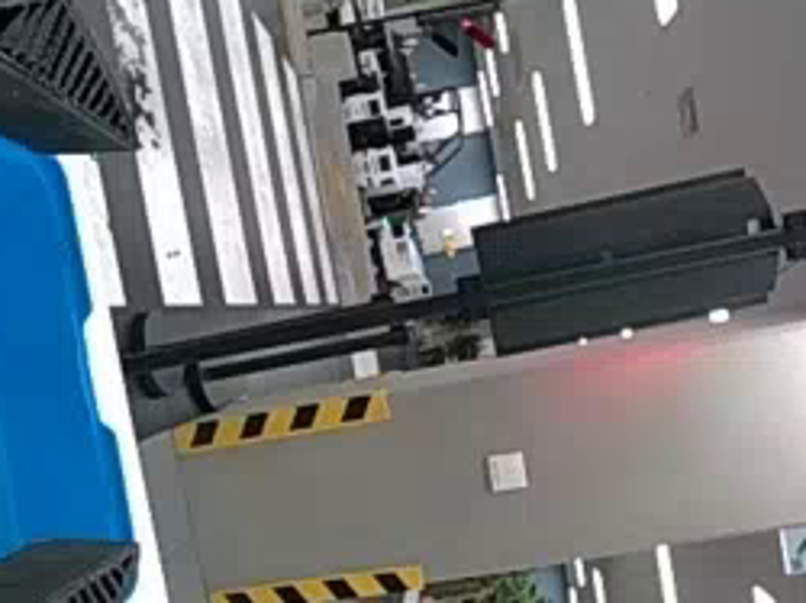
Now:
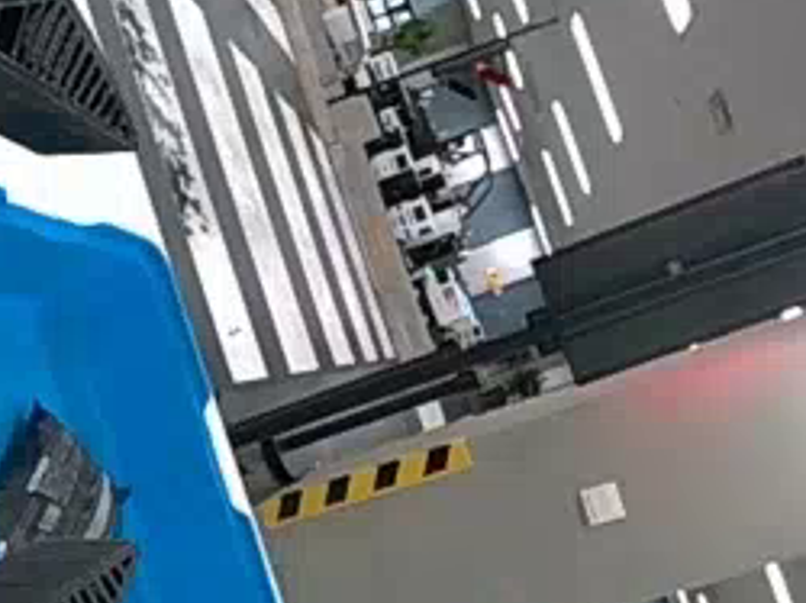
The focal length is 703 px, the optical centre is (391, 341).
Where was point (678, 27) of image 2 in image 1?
[662, 19]
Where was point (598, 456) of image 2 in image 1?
[513, 425]
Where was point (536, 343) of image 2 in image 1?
[463, 309]
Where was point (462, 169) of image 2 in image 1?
[434, 125]
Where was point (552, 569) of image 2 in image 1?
[451, 527]
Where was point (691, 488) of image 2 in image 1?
[593, 468]
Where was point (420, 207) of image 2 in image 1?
[386, 158]
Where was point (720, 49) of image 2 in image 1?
[697, 47]
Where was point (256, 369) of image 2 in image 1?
[190, 294]
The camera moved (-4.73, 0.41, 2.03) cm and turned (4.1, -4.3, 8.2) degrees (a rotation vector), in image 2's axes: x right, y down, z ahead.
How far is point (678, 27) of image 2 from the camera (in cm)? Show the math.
Same point in image 1: (662, 19)
Lens distortion: small
Without the rotation = (662, 19) rotated by (-4.1, 4.3, -8.2) degrees = (669, 31)
Shift in x = 669 - 678 = -9 px, too small to triangulate
Depth: about 437.9 cm
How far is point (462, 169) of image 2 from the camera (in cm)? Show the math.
Same point in image 1: (434, 125)
Lens distortion: small
Without the rotation = (434, 125) rotated by (-4.1, 4.3, -8.2) degrees = (458, 170)
Shift in x = 458 - 462 = -4 px, too small to triangulate
Depth: about 964.4 cm
